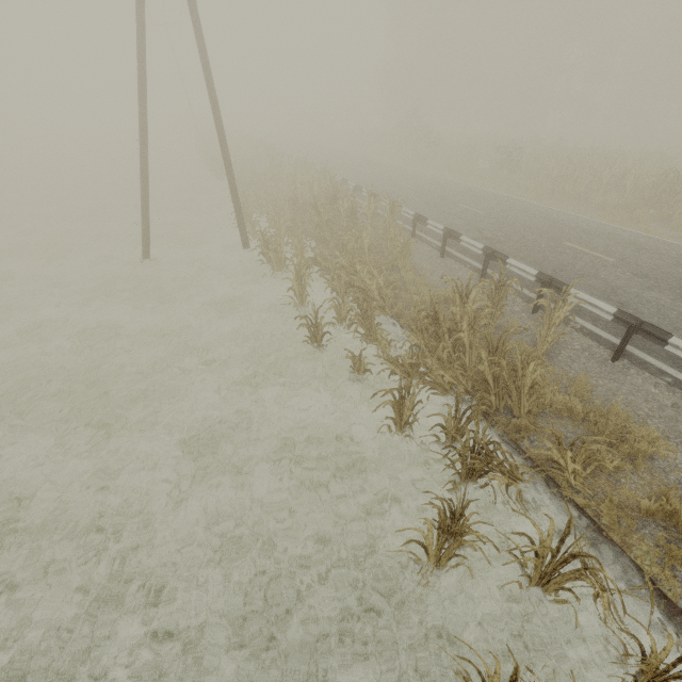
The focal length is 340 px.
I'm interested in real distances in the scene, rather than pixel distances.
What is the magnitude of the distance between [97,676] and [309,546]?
2742 mm

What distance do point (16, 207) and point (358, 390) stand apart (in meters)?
29.1

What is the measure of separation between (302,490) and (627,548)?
4523 millimetres

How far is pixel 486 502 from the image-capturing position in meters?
5.47

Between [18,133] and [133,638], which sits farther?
[18,133]

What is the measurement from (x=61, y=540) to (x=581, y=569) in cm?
699

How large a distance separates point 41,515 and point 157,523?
2.00 meters

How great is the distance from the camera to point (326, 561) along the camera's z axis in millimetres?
4879

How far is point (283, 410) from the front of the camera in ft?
23.8

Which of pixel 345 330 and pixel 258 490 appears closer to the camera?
pixel 258 490

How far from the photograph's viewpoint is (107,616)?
4.43 metres

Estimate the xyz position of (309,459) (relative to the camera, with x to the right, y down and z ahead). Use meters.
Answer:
(-0.58, 2.18, 6.26)

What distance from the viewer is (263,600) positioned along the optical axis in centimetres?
452

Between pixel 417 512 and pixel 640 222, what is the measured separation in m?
15.9

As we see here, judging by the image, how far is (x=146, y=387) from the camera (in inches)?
315

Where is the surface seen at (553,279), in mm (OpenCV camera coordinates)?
(5080, -1464, 8148)

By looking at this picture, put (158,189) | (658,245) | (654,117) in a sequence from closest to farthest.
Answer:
(658,245) → (158,189) → (654,117)

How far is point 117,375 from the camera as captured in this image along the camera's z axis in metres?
8.39

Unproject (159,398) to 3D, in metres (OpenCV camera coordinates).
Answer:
(-4.10, 1.29, 7.70)

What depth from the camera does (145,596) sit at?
181 inches

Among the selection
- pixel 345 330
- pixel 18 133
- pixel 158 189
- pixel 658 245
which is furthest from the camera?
pixel 18 133

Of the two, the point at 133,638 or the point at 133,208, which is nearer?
the point at 133,638
